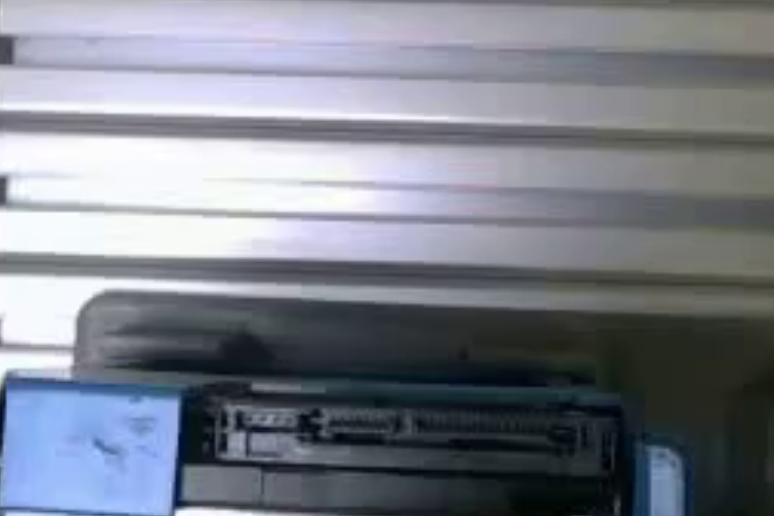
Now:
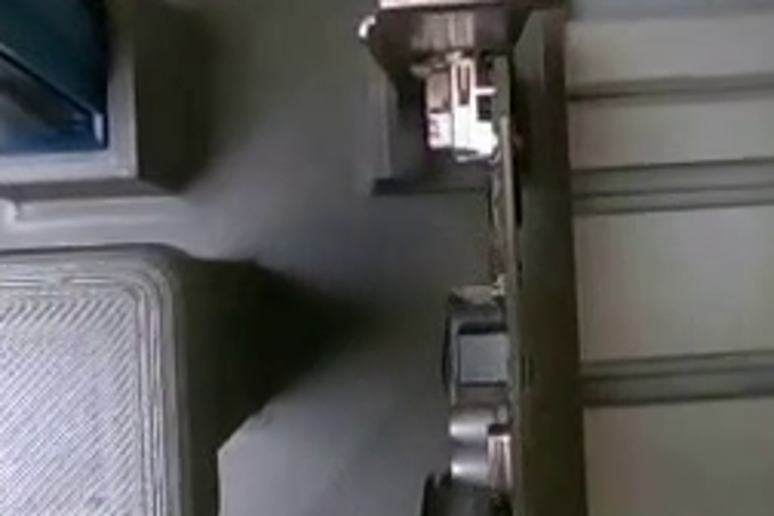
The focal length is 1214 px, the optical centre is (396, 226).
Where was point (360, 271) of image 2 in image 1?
out of view
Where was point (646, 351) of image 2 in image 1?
out of view
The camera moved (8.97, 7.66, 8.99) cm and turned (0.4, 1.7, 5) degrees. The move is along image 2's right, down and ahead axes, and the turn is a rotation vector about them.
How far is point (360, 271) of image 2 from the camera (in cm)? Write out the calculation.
In image 1: out of view, so can't triangulate
Estimated depth: about 24.3 cm
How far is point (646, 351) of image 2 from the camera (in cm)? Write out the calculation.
In image 1: out of view, so can't triangulate
Estimated depth: about 24.9 cm
